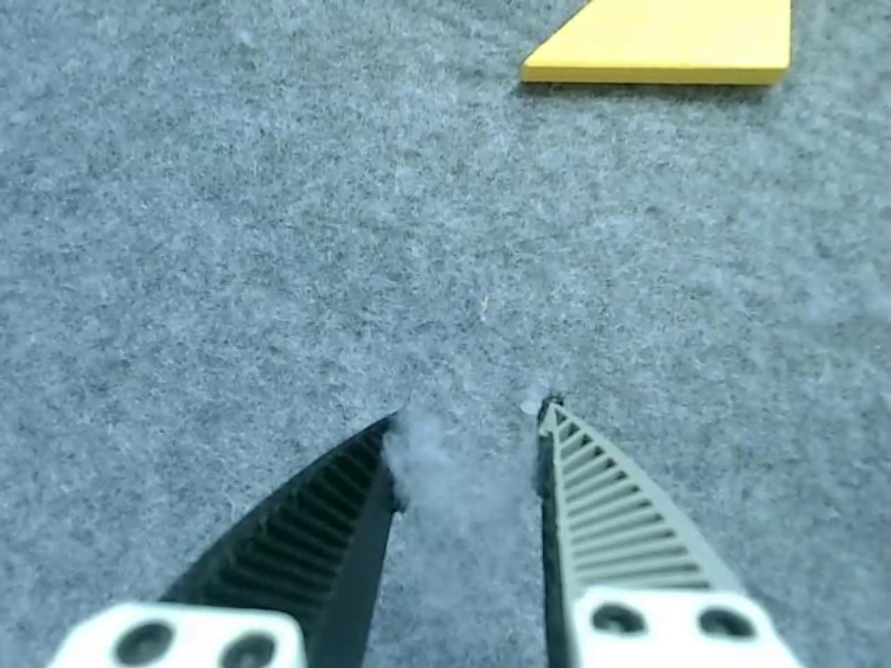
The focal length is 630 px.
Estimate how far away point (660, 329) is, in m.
0.165
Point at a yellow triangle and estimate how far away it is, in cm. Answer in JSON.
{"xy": [617, 41], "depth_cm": 16.6}
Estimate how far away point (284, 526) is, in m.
0.097
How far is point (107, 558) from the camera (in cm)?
17.4
